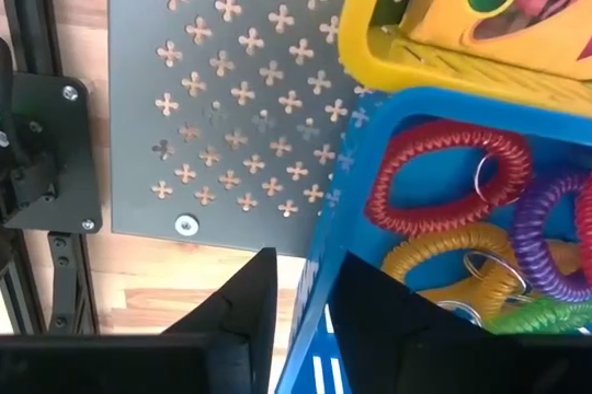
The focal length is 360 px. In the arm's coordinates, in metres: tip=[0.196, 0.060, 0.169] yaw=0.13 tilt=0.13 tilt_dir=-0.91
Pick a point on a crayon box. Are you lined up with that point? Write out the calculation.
Crayon box: at (512, 32)
Where the gripper would land: (291, 207)
Gap right in the picture ≈ 0.047 m
Gap up in the picture ≈ 0.064 m
Picture right, in the arm's axes = (cos(yaw), sin(yaw)) = (cos(0.13), sin(0.13)) = (0.992, 0.130)
Picture up, in the arm's axes = (-sin(yaw), cos(yaw)) = (-0.130, 0.992)
Move = gap right · picture right + gap up · picture up = 0.047 · (0.992, 0.130) + 0.064 · (-0.130, 0.992) = (0.038, 0.070) m
Goal = tip + move = (0.196, 0.060) + (0.038, 0.070) = (0.234, 0.130) m
Distance to move = √(0.038² + 0.070²) = 0.080 m
Lined up (within 0.02 m)? 0.080 ≥ 0.02, so no
